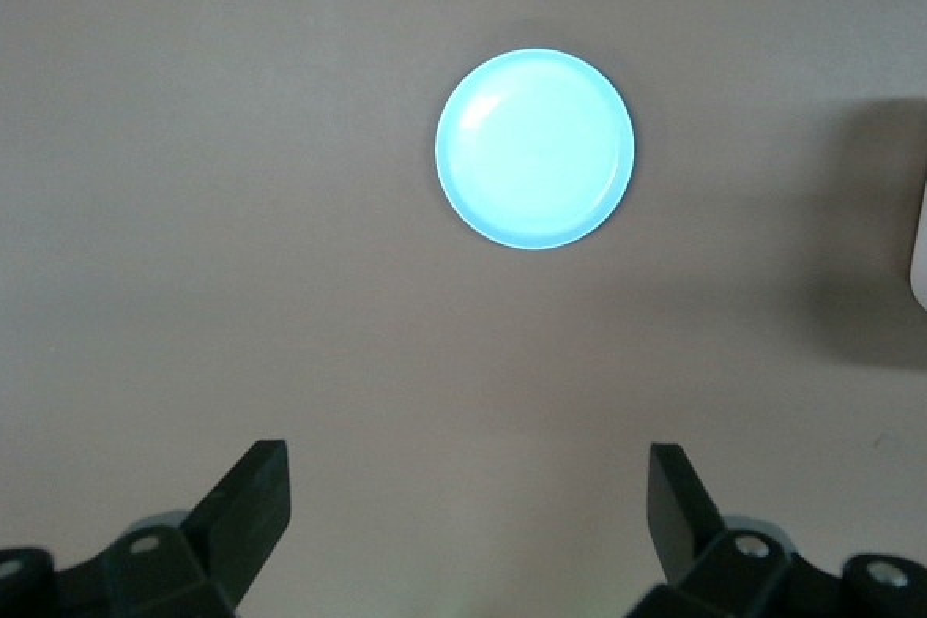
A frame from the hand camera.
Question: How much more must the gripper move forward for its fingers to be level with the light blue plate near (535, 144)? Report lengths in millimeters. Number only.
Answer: 422

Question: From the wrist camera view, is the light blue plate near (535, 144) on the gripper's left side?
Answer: Nope.

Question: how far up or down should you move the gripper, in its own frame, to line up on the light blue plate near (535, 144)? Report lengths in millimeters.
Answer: up by 122

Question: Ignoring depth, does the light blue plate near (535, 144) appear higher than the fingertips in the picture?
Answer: Yep.

